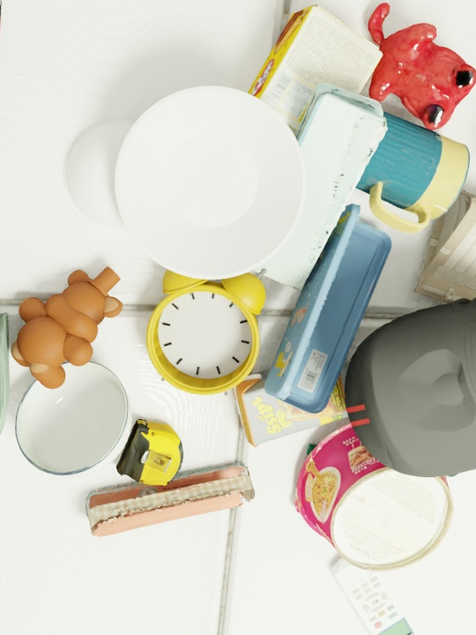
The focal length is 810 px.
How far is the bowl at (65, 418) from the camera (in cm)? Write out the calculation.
Edges: (15, 418), (129, 418)
Real size across the view ≈ 11.5 cm
Size in pixels = 129 - 15 = 114 px
Distance = focal length * real size / size in pixels = 810 * 11.5 / 114 = 81.7 cm
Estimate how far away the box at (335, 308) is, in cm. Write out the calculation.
Edges: (359, 206), (281, 401)
Real size across the view ≈ 21.2 cm
Size in pixels = sqrt((359 - 281)^2 + (401 - 206)^2) = 210 px
Distance = focal length * real size / size in pixels = 810 * 21.2 / 210 = 81.8 cm
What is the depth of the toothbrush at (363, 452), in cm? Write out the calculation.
Edges: (323, 440), (450, 476)
Real size across the view ≈ 15.3 cm
Size in pixels = sqrt((450 - 323)^2 + (476 - 440)^2) = 132 px
Distance = focal length * real size / size in pixels = 810 * 15.3 / 132 = 93.9 cm
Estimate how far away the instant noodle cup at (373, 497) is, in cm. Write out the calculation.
Edges: (300, 467), (437, 544)
Real size across the view ≈ 17.6 cm
Size in pixels = sqrt((437 - 300)^2 + (544 - 467)^2) = 157 px
Distance = focal length * real size / size in pixels = 810 * 17.6 / 157 = 90.8 cm
